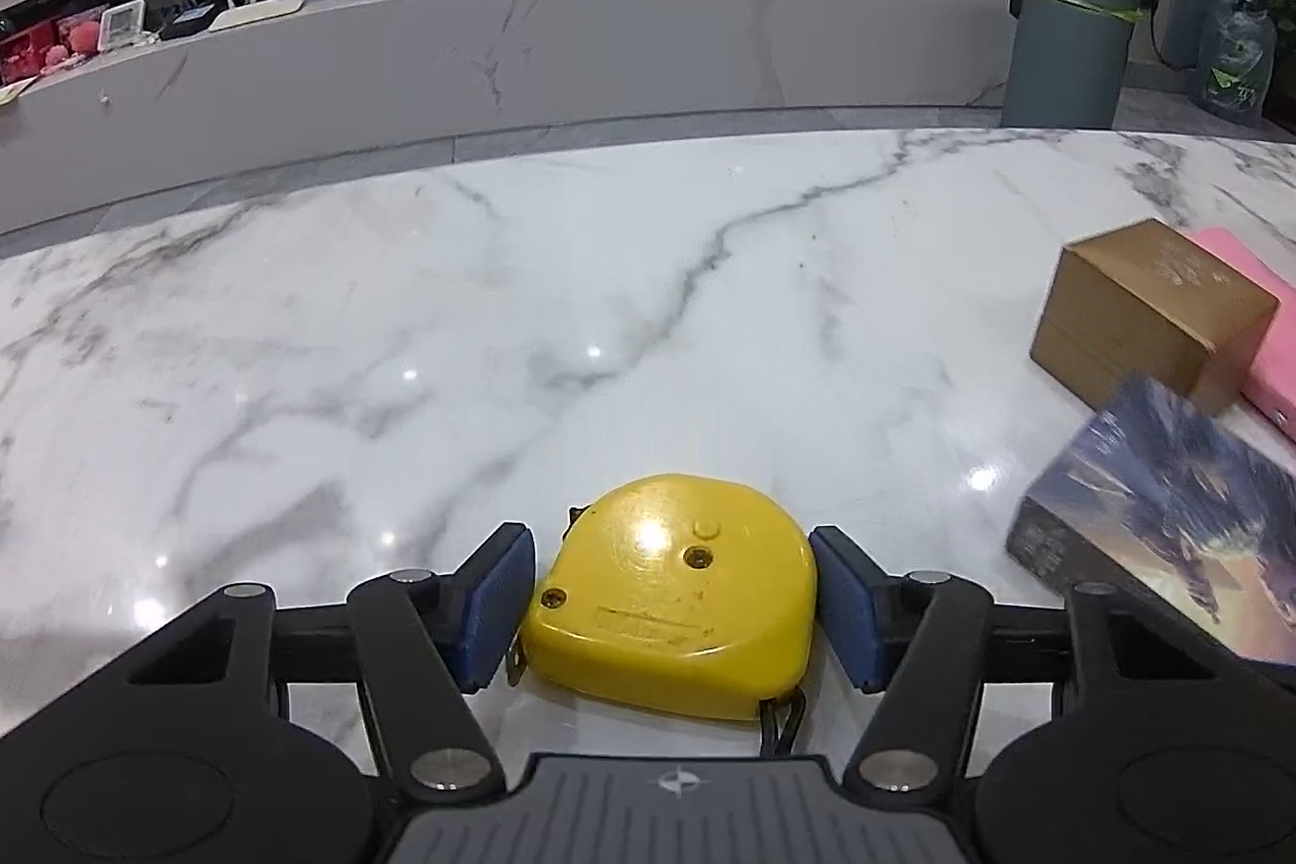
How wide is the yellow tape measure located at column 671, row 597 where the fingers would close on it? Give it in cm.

About 4.9 cm.

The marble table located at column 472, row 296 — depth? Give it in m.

About 0.252 m.

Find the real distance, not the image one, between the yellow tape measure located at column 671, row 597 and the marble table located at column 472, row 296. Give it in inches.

About 6.0 in.

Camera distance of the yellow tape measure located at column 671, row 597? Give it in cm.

About 13.1 cm.

